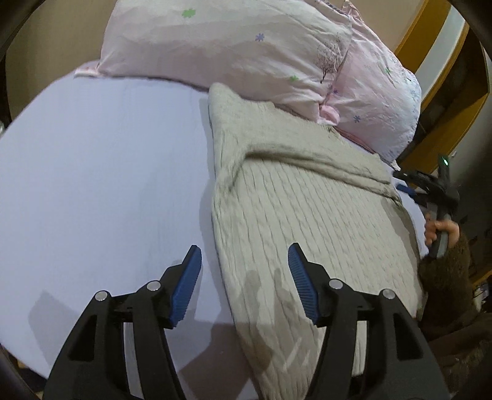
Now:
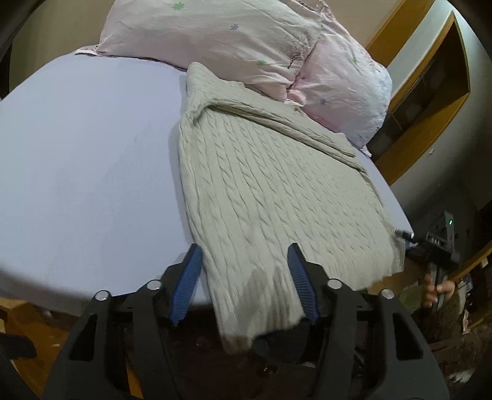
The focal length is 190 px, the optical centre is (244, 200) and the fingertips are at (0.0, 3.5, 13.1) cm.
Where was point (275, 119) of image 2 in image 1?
[317, 160]
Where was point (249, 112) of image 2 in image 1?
[289, 157]
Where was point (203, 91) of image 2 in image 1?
[233, 133]
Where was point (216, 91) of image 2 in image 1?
[249, 130]
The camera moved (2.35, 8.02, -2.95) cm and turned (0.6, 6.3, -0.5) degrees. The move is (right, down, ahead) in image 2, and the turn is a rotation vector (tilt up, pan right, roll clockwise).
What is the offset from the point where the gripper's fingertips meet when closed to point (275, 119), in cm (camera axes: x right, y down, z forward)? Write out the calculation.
Same point in image 1: (317, 160)
Lens distortion: too large to triangulate
Depth: about 28.7 cm
Right of the camera: about 5.0 cm
Down from the camera: about -13.2 cm
From the fingertips = (right, down, depth) - fingertips = (5.0, -13.2, 28.7) - (0.0, 3.5, 13.1) = (5.0, -16.7, 15.6) cm
Would closing now pinch that exact spot? no
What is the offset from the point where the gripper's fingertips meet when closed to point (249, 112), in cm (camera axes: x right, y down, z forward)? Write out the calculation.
Same point in image 1: (289, 157)
Lens distortion: too large to triangulate
Depth: about 26.8 cm
Right of the camera: about 0.7 cm
Down from the camera: about -13.4 cm
From the fingertips = (right, down, depth) - fingertips = (0.7, -13.4, 26.8) - (0.0, 3.5, 13.1) = (0.7, -16.9, 13.7) cm
Would closing now pinch that exact spot? no
